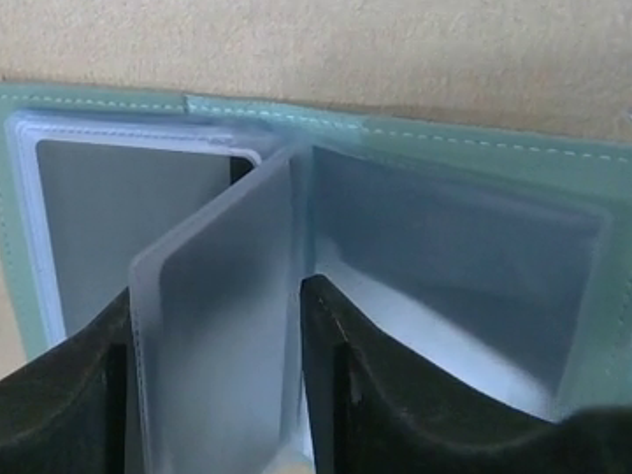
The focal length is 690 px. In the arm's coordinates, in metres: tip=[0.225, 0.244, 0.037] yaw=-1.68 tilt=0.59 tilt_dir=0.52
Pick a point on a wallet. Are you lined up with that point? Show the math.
Wallet: at (495, 248)
Going straight down, the gripper lands at: (231, 291)
Gap right in the image ≈ 0.052 m
Gap up in the image ≈ 0.009 m
Image right, in the arm's axes = (cos(yaw), sin(yaw)) = (cos(-1.68), sin(-1.68)) = (-0.109, -0.994)
Image up, in the arm's axes = (-sin(yaw), cos(yaw)) = (0.994, -0.109)
Move = gap right × image right + gap up × image up = 0.052 × (-0.109, -0.994) + 0.009 × (0.994, -0.109) = (0.003, -0.053) m
Goal = tip + move = (0.225, 0.244) + (0.003, -0.053) = (0.228, 0.191) m
Distance to move = √(0.003² + (-0.053)²) = 0.053 m
Lined up (within 0.02 m)? 0.053 ≥ 0.02, so no
